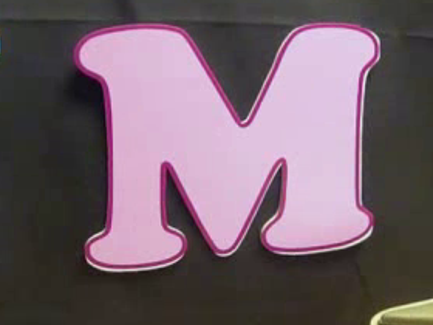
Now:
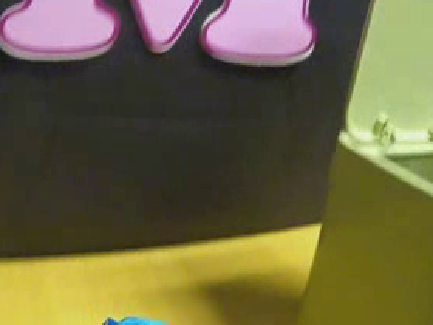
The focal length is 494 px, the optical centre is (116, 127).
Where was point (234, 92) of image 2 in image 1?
[300, 276]
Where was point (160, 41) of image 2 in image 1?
[224, 248]
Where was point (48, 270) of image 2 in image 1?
out of view
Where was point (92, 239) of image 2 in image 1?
out of view
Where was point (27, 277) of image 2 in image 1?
out of view
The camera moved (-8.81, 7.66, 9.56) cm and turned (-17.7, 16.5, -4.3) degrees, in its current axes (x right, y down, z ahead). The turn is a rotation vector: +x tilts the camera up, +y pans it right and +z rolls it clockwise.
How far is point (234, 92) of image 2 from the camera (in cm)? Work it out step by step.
Same point in image 1: (300, 276)
Lens distortion: too large to triangulate
Depth by eye ≈ 54.0 cm
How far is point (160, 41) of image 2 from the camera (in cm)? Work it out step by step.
Same point in image 1: (224, 248)
Lens distortion: too large to triangulate
Depth by eye ≈ 47.6 cm
